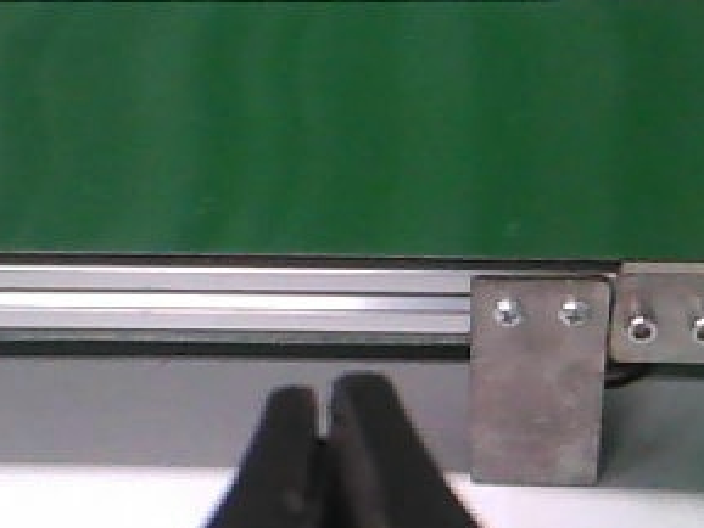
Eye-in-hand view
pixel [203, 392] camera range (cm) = 36.2
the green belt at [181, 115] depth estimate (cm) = 35.1
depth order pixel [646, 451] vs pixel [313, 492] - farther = pixel [646, 451]
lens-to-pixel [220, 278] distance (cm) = 29.8
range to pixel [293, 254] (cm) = 29.6
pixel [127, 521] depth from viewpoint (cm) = 32.3
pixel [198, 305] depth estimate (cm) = 30.2
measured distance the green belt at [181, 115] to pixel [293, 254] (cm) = 7.8
